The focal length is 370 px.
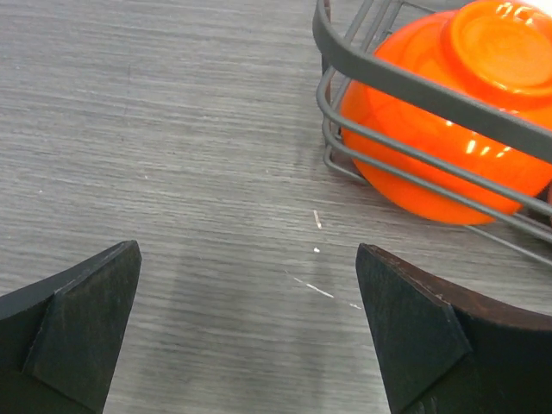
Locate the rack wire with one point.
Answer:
[440, 99]

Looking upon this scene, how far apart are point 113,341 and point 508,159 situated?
163 millimetres

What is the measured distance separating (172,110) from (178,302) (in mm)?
119

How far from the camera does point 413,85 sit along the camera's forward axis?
10.8 centimetres

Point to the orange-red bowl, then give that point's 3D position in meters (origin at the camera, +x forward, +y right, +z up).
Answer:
(465,72), at (0.150, 0.074, 0.053)

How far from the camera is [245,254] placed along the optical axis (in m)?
0.197

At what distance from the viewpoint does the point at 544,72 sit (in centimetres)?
15.2

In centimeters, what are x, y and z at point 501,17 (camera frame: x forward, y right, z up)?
(16.3, 9.6, 8.1)

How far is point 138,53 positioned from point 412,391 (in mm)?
249

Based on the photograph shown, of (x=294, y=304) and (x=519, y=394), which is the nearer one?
(x=519, y=394)

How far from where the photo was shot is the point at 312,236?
20.4cm

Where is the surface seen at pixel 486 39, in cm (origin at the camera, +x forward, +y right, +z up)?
(15.7, 8.6, 6.9)

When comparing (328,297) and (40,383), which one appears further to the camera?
(328,297)

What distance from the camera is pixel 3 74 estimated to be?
234 millimetres

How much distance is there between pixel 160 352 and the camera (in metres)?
0.175

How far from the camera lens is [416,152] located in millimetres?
144

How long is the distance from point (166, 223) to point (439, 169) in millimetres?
136

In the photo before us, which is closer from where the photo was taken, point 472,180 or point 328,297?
point 472,180

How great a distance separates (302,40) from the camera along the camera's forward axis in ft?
0.856
